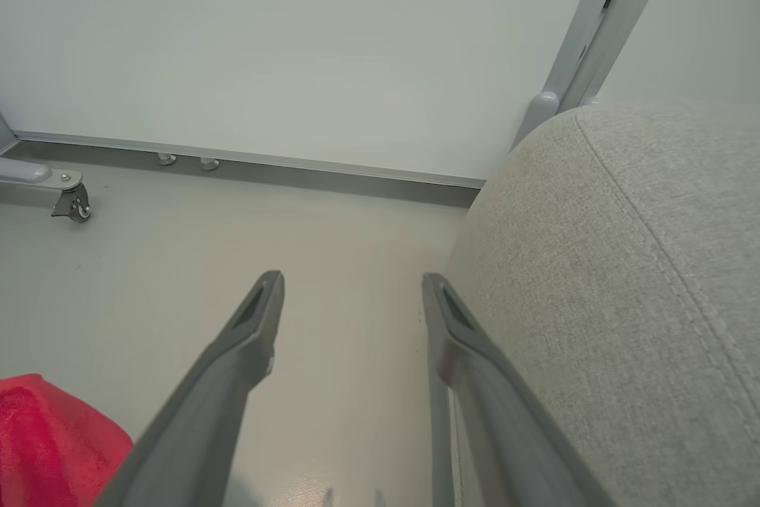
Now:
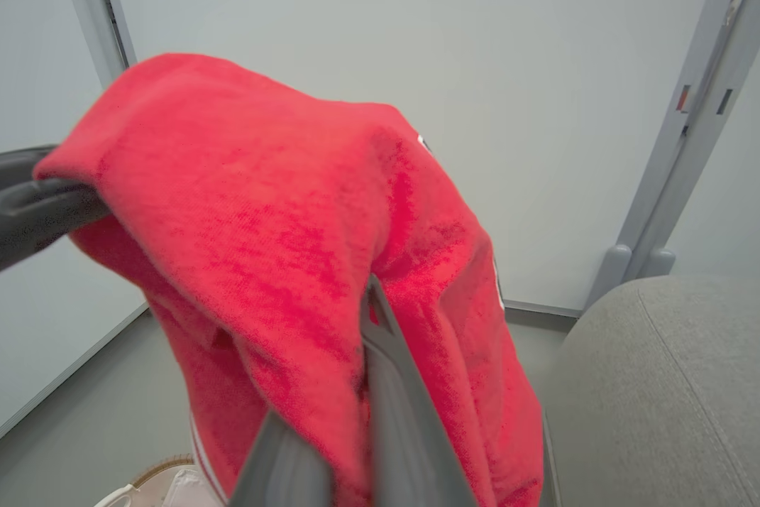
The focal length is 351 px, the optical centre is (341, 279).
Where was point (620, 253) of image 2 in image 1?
[546, 102]
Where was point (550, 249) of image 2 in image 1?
[464, 98]
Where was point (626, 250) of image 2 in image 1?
[554, 98]
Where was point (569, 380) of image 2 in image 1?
[472, 254]
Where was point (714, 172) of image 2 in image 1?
out of view
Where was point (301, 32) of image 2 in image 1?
out of view
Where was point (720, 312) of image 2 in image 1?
[697, 134]
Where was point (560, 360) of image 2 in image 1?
[463, 230]
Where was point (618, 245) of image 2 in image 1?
[544, 93]
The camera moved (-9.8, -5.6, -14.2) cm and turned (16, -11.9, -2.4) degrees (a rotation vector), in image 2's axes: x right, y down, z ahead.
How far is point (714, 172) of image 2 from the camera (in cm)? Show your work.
Same point in image 1: out of view, so can't triangulate
Estimated depth ≈ 51.9 cm
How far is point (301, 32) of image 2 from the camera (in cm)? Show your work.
Same point in image 1: out of view, so can't triangulate
Estimated depth ≈ 59.1 cm
